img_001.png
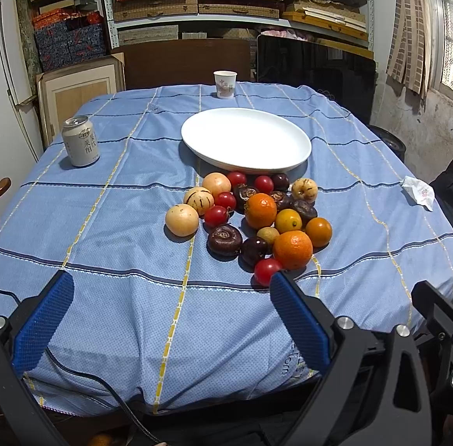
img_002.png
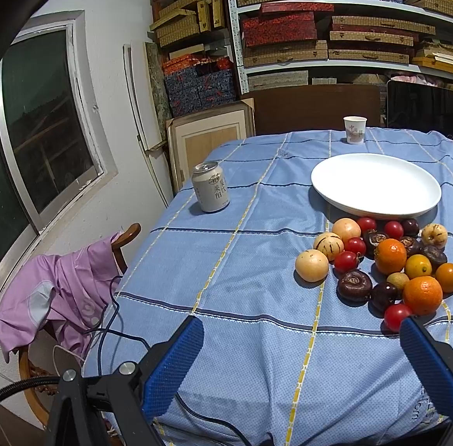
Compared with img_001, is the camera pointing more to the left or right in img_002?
Left.
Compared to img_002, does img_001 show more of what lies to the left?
No.
